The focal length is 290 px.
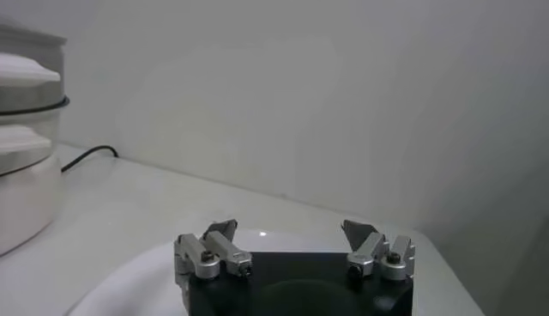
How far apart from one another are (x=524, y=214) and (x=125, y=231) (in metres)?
0.67

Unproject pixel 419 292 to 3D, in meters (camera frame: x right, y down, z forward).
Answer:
(0.181, 0.167, 0.361)

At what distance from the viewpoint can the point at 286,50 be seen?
0.51 meters

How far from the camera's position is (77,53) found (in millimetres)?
578

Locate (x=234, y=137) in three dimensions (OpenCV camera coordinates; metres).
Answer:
(-0.086, -0.047, 0.566)

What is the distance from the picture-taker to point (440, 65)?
47.8cm

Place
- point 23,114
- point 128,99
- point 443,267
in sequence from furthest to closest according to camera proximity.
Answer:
1. point 128,99
2. point 443,267
3. point 23,114

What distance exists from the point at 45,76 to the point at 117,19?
1.291ft

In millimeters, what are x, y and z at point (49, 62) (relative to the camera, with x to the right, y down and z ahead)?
(-228, -99, 281)

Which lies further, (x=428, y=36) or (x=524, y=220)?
(x=524, y=220)

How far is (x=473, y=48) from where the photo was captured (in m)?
0.46

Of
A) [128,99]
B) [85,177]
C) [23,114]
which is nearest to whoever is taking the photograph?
[23,114]

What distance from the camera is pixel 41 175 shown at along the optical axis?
11.90 inches

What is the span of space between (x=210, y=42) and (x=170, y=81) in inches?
4.39

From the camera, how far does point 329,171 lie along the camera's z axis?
55.3 cm

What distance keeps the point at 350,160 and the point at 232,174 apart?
0.776ft

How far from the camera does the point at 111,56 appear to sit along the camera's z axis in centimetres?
56.6

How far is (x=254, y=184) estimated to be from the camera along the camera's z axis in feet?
1.92

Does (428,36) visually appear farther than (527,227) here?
No

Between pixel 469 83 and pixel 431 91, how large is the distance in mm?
62

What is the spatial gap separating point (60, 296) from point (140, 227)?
0.13m

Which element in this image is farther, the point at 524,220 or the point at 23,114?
the point at 524,220

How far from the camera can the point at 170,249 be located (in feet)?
1.00
